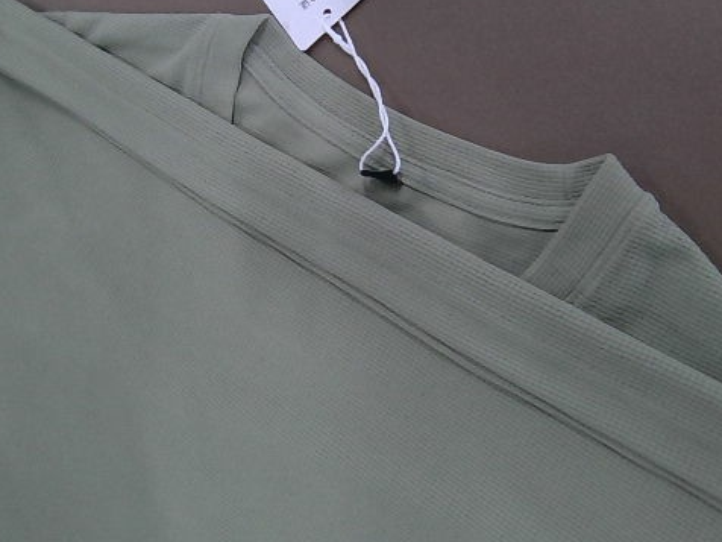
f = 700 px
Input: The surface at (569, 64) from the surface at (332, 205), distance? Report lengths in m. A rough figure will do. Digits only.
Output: 0.11
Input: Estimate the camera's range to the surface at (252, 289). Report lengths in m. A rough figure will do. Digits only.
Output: 0.32
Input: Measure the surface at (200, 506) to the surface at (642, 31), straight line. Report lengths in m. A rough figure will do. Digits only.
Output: 0.28
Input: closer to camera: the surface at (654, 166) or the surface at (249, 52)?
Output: surface at (654, 166)
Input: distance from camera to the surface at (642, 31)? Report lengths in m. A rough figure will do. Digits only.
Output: 0.26
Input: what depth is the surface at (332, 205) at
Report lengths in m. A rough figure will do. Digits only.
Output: 0.31
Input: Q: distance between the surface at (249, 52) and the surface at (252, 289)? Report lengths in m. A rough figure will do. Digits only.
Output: 0.11
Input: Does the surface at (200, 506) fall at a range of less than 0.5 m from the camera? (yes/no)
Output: Yes.
